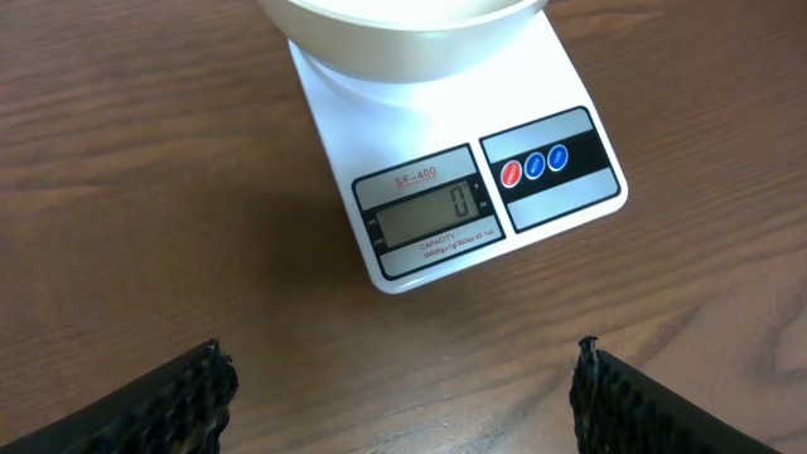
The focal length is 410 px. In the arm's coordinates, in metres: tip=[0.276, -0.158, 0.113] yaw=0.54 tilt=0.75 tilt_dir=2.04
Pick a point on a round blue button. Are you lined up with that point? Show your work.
Round blue button: at (559, 153)
Where the gripper would land if lowered straight down: (388, 361)
Error right in the image ~ 0.091 m
Error up in the image ~ 0.111 m
Image right, in the arm's axes = (cos(yaw), sin(yaw)) = (cos(0.54), sin(0.54)) = (0.858, 0.514)
Image up, in the arm's axes = (-sin(yaw), cos(yaw)) = (-0.514, 0.858)
Move = error right * image right + error up * image up = 0.091 * (0.858, 0.514) + 0.111 * (-0.514, 0.858) = (0.021, 0.142) m
New position = tip + move = (0.276, -0.158) + (0.021, 0.142) = (0.297, -0.016) m
Distance to move = sqrt(0.021**2 + 0.142**2) = 0.144 m
Lined up (within 0.02 m)? 0.144 >= 0.02, so no
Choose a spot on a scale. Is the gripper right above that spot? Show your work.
Scale: at (472, 157)
Where the gripper would land if lowered straight down: (388, 361)
Error right in the image ~ 0.042 m
Error up in the image ~ 0.105 m
Image right, in the arm's axes = (cos(yaw), sin(yaw)) = (cos(0.54), sin(0.54)) = (0.858, 0.514)
Image up, in the arm's axes = (-sin(yaw), cos(yaw)) = (-0.514, 0.858)
Move = error right * image right + error up * image up = 0.042 * (0.858, 0.514) + 0.105 * (-0.514, 0.858) = (-0.018, 0.112) m
New position = tip + move = (0.276, -0.158) + (-0.018, 0.112) = (0.258, -0.046) m
Distance to move = sqrt((-0.018)**2 + 0.112**2) = 0.113 m
Lined up (within 0.02 m)? 0.113 >= 0.02, so no
